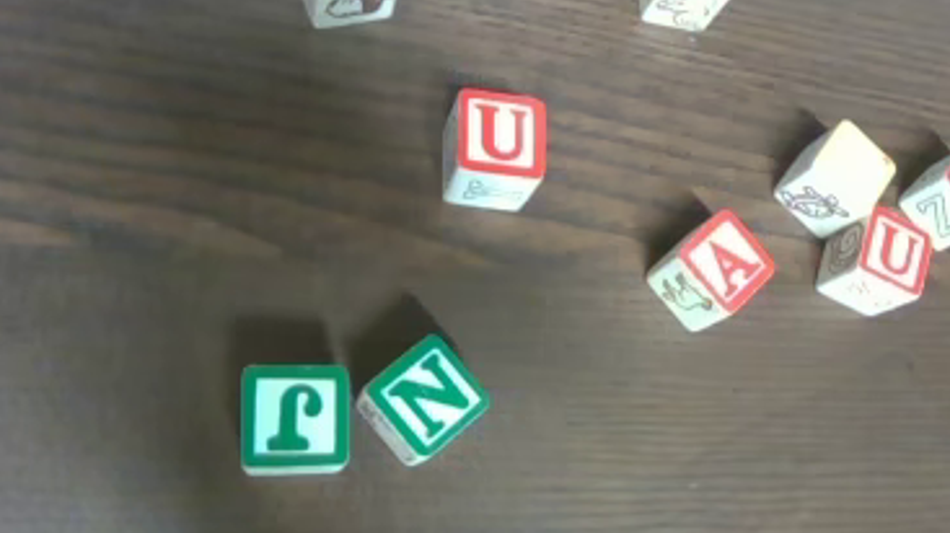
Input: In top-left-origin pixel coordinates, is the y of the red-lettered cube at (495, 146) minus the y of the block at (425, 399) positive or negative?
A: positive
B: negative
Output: B: negative
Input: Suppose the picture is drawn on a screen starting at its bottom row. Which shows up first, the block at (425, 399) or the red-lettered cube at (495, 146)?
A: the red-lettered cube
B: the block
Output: B: the block
